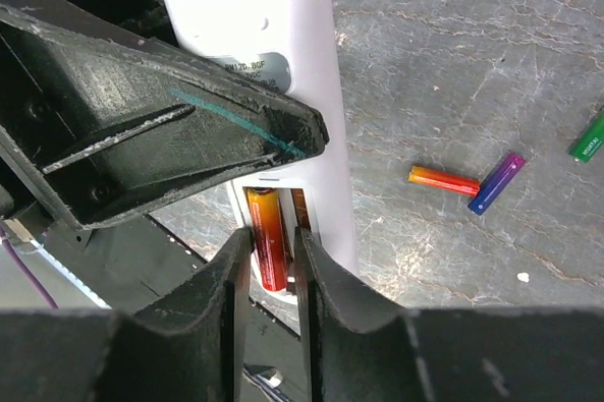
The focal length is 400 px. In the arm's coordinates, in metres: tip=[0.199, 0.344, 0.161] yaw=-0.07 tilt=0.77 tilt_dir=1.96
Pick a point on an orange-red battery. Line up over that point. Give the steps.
Orange-red battery: pixel (263, 199)
Going straight down, the gripper lands at: (270, 236)
Error right in the picture ~ 0.003 m
Error up in the picture ~ 0.017 m
Picture right, in the arm's axes = (cos(yaw), sin(yaw)) = (cos(-0.07), sin(-0.07)) = (0.998, -0.070)
Picture up, in the arm's axes = (-sin(yaw), cos(yaw)) = (0.070, 0.998)
Move = error right * picture right + error up * picture up = 0.003 * (0.998, -0.070) + 0.017 * (0.070, 0.998) = (0.004, 0.017) m
Target = tip + move = (0.199, 0.344) + (0.004, 0.017) = (0.203, 0.361) m
Distance to move = sqrt(0.004**2 + 0.017**2) = 0.017 m
Lined up already (within 0.02 m)? 0.017 < 0.02, so yes
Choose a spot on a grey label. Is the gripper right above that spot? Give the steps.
Grey label: pixel (268, 69)
Going straight down, the gripper lands at: (270, 236)
Error right in the picture ~ 0.013 m
Error up in the picture ~ 0.057 m
Picture right, in the arm's axes = (cos(yaw), sin(yaw)) = (cos(-0.07), sin(-0.07)) = (0.998, -0.070)
Picture up, in the arm's axes = (-sin(yaw), cos(yaw)) = (0.070, 0.998)
Move = error right * picture right + error up * picture up = 0.013 * (0.998, -0.070) + 0.057 * (0.070, 0.998) = (0.017, 0.056) m
Target = tip + move = (0.199, 0.344) + (0.017, 0.056) = (0.216, 0.400) m
Distance to move = sqrt(0.017**2 + 0.056**2) = 0.059 m
Lined up (within 0.02 m)? 0.059 >= 0.02, so no
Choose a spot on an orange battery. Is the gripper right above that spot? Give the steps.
Orange battery: pixel (467, 186)
Going straight down, the gripper lands at: (270, 236)
Error right in the picture ~ 0.074 m
Error up in the picture ~ -0.003 m
Picture right, in the arm's axes = (cos(yaw), sin(yaw)) = (cos(-0.07), sin(-0.07)) = (0.998, -0.070)
Picture up, in the arm's axes = (-sin(yaw), cos(yaw)) = (0.070, 0.998)
Move = error right * picture right + error up * picture up = 0.074 * (0.998, -0.070) + (-0.003) * (0.070, 0.998) = (0.074, -0.008) m
Target = tip + move = (0.199, 0.344) + (0.074, -0.008) = (0.273, 0.336) m
Distance to move = sqrt(0.074**2 + (-0.008)**2) = 0.074 m
Lined up (within 0.02 m)? 0.074 >= 0.02, so no
